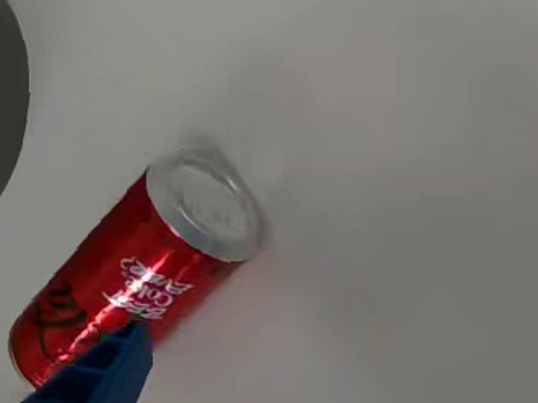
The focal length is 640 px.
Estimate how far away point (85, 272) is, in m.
0.240
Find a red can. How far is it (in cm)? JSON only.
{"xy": [181, 229], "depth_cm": 22.5}
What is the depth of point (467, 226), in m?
0.229
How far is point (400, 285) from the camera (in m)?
0.239
